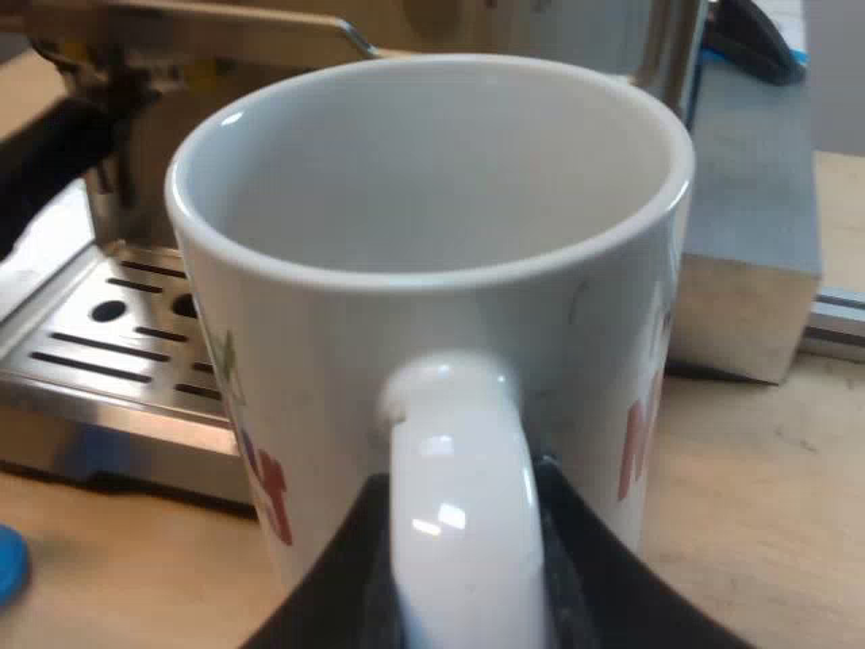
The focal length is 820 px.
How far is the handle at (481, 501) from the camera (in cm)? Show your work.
Physical size ≈ 1.6 cm
Edges: (391, 508), (535, 497)
Size in pixels = √((535 - 391)² + (508 - 497)²) = 144 px
Depth = focal length × physical size / size in pixels = 820 × 1.6 / 144 = 9.1 cm
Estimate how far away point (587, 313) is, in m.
0.12
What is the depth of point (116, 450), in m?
0.38
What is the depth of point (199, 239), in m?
0.11
